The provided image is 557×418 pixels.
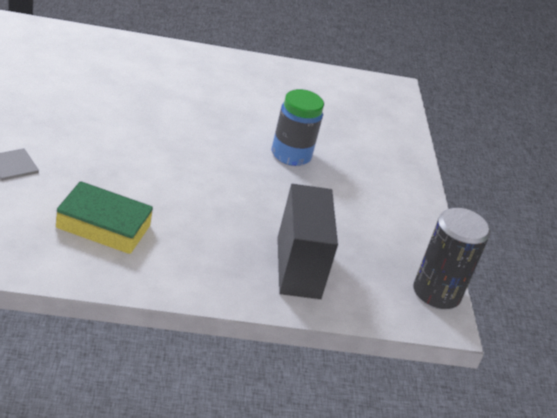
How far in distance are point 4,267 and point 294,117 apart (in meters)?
0.46

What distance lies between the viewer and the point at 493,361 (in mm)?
2389

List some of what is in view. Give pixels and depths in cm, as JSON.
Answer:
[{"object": "sponge", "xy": [104, 217], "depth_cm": 119.1}, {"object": "jar", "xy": [298, 127], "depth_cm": 136.2}]

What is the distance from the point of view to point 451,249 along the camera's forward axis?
1.17m

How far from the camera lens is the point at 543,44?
386.2cm

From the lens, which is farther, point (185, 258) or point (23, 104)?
point (23, 104)

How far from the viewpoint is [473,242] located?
115.4cm

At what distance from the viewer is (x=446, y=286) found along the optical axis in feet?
3.93

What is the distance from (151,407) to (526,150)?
66.96 inches

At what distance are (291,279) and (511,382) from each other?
52.61 inches

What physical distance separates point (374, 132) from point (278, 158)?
0.20 m

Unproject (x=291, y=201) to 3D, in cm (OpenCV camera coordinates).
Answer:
(1.7, -0.9, 119.0)

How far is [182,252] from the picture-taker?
1.22m

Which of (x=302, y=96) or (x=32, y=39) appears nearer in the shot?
(x=302, y=96)

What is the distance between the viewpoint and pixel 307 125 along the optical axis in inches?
53.58

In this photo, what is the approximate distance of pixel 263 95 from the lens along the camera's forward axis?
60.92 inches

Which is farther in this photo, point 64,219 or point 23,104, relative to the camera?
point 23,104

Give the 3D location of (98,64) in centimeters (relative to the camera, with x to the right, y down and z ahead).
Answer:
(-28.6, -22.9, 152.2)
